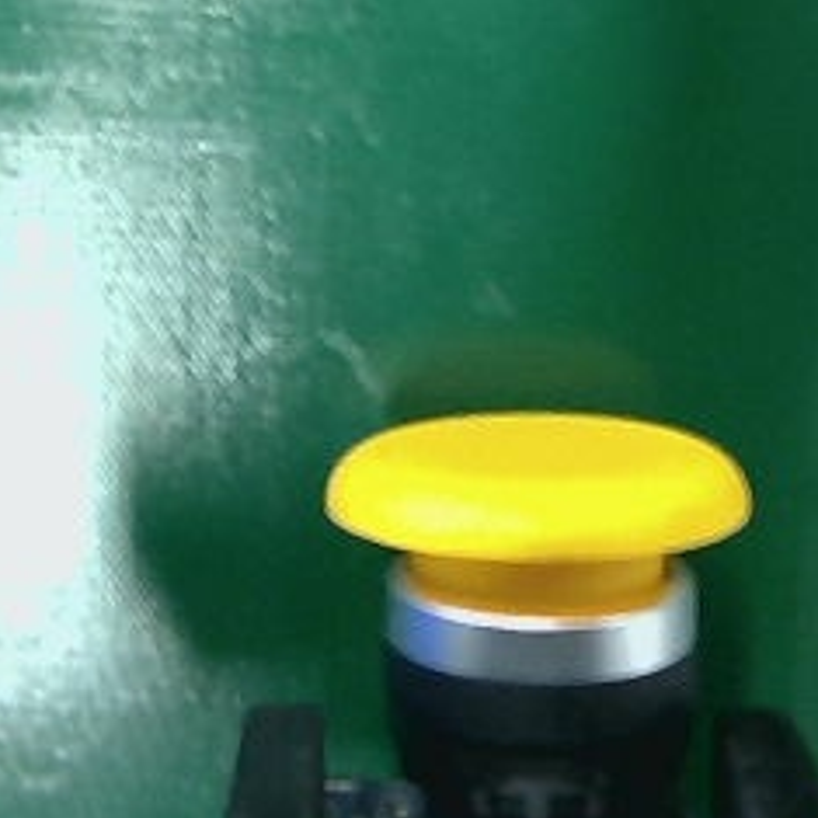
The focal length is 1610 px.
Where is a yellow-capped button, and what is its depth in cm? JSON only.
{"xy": [541, 513], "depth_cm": 15.7}
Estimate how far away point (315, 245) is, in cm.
18.3
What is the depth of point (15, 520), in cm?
18.3
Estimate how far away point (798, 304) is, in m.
0.185
